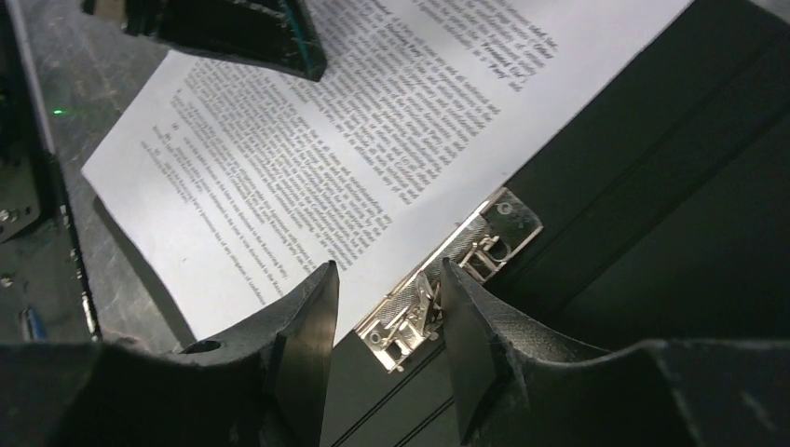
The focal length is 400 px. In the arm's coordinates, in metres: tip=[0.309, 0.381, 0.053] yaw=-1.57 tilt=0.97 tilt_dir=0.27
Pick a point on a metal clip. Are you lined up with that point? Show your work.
Metal clip: pixel (494, 234)
Where the gripper would land if it went straight down: (422, 263)
Gap right in the picture ≈ 0.034 m
Gap up in the picture ≈ 0.013 m
Picture right, in the arm's axes = (cos(yaw), sin(yaw)) = (cos(-1.57), sin(-1.57)) = (0.001, -1.000)
Picture up, in the arm's axes = (-sin(yaw), cos(yaw)) = (1.000, 0.001)
Move = gap right * picture right + gap up * picture up = 0.034 * (0.001, -1.000) + 0.013 * (1.000, 0.001) = (0.013, -0.034) m
New position = tip + move = (0.309, 0.381) + (0.013, -0.034) = (0.322, 0.347) m
Distance to move = sqrt(0.013^2 + (-0.034)^2) = 0.036 m
Lined up (within 0.02 m)? 0.036 >= 0.02, so no
